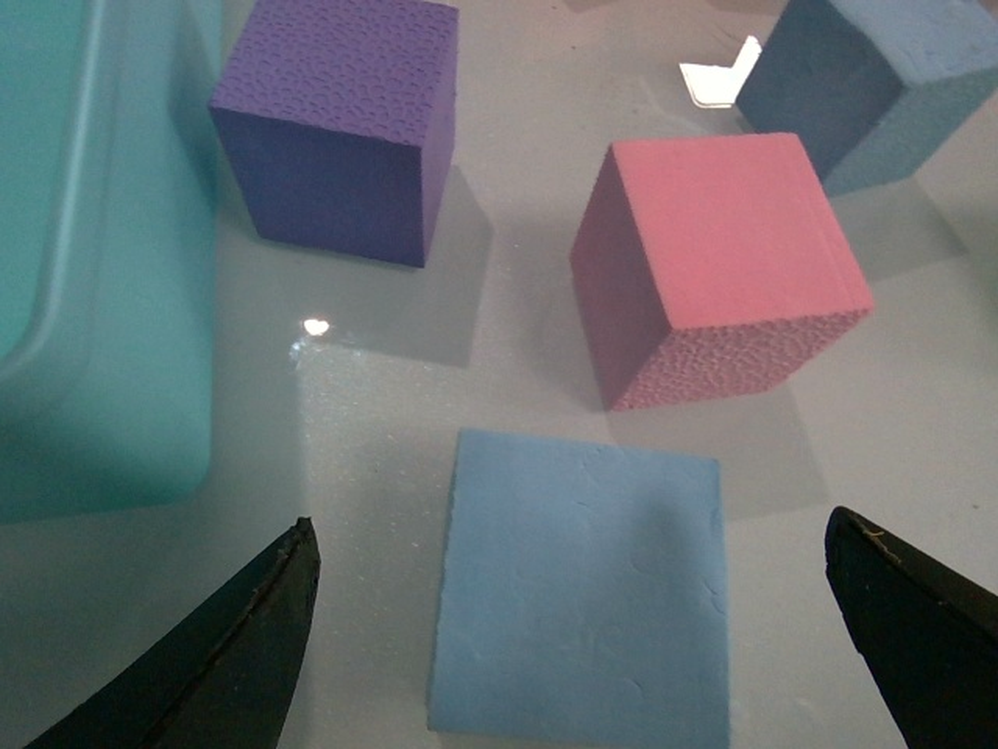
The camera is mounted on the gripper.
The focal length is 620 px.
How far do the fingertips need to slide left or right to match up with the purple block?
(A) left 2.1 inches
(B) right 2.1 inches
A

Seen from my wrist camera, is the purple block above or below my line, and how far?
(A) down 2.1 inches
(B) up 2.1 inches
B

